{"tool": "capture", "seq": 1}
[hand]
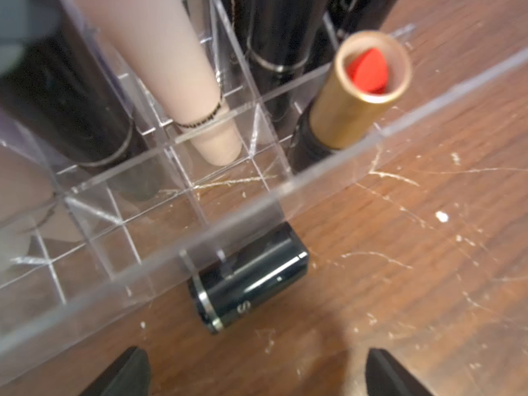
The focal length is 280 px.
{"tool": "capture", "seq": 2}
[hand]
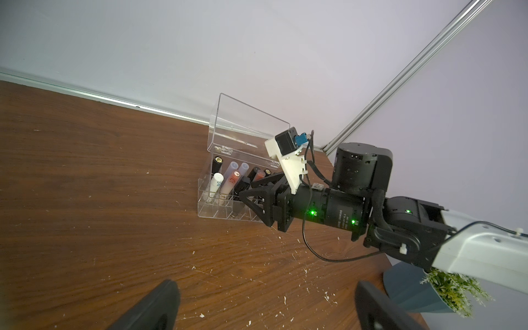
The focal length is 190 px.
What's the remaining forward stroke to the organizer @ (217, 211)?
25.0 centimeters
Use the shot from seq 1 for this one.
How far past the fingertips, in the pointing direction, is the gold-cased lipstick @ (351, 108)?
0.6 centimeters
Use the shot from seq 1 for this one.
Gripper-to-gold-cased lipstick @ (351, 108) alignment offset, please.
2.3 centimeters right, then 7.5 centimeters up
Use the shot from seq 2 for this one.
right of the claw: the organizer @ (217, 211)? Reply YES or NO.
NO
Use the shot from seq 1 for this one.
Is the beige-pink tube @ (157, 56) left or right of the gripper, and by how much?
2.4 centimeters left
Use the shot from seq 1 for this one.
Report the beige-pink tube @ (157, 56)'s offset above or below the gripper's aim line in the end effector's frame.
8.6 centimeters up
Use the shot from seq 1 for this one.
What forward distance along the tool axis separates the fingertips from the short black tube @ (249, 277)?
1.2 centimeters
